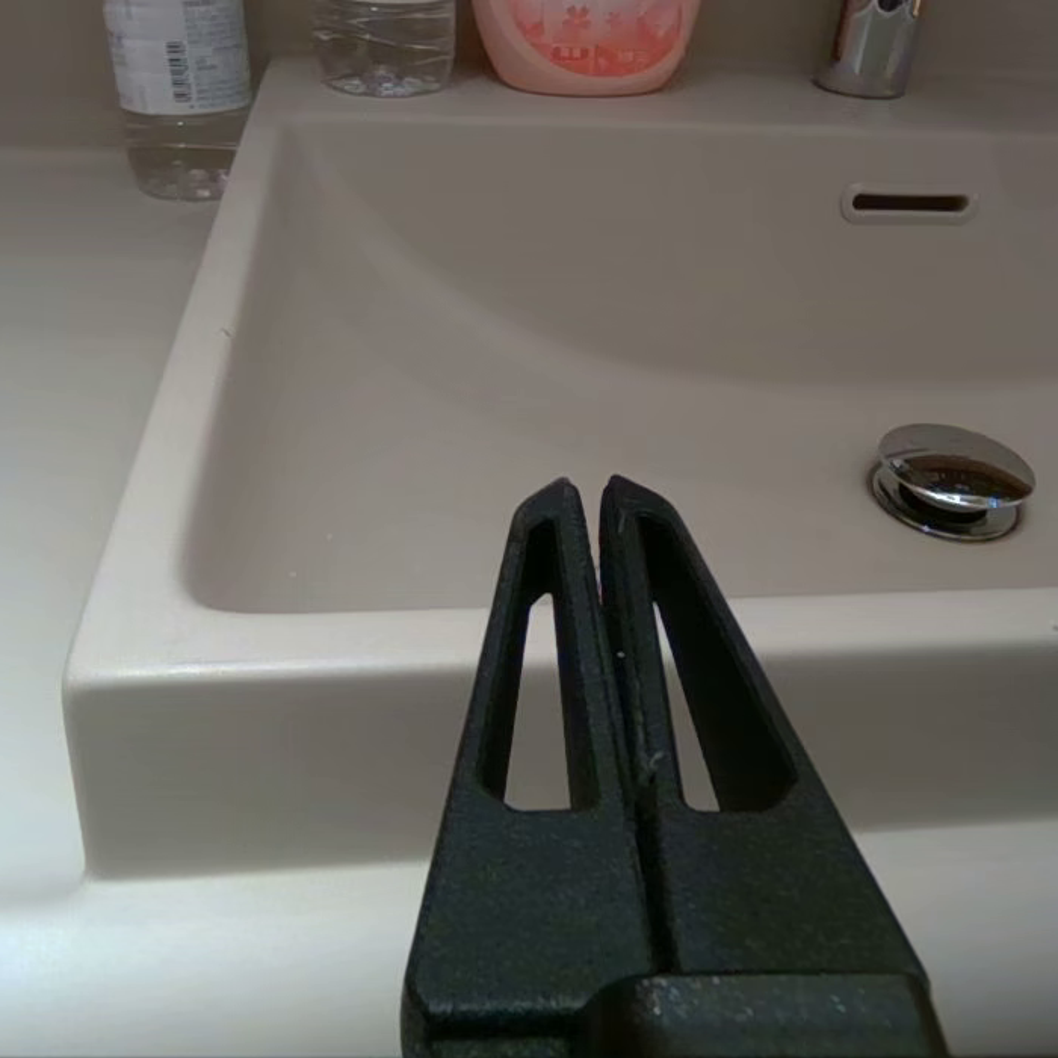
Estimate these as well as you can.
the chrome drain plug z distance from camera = 414 mm
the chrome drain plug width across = 65 mm
